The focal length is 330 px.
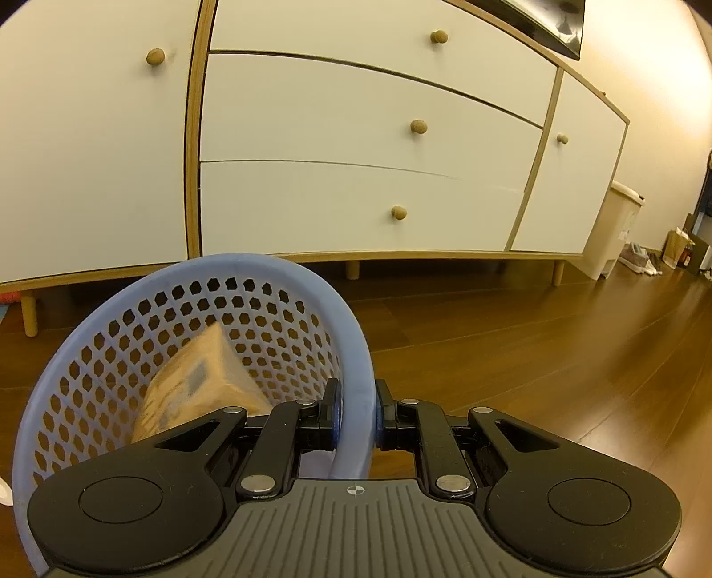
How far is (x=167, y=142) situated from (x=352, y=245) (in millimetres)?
318

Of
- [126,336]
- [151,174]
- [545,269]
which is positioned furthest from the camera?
[545,269]

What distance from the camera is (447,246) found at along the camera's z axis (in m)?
0.589

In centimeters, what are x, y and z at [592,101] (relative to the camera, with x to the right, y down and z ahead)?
(54.1, -46.9, 48.3)

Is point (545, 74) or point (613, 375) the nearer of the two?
point (545, 74)

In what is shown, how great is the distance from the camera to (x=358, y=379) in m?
0.110

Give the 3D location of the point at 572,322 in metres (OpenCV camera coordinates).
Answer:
(0.563, 0.032, 0.714)

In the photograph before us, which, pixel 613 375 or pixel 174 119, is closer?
pixel 174 119

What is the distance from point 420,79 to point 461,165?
164 millimetres

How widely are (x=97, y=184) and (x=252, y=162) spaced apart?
0.214 meters

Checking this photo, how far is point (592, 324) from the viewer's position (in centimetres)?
72.2

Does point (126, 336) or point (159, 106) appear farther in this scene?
point (159, 106)

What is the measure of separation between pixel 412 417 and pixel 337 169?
40.8 centimetres

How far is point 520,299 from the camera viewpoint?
2.483 feet

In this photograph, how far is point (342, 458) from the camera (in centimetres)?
8.9

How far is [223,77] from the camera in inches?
11.82

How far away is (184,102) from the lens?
30.0 cm

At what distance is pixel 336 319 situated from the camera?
0.135 m

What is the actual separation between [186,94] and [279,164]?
6.23 inches

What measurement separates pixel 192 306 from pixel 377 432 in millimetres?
167

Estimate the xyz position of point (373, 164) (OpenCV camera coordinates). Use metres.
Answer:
(0.029, -0.208, 0.444)

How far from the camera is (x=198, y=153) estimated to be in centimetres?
35.0

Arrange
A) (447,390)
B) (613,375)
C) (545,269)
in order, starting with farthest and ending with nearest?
(545,269) > (613,375) > (447,390)
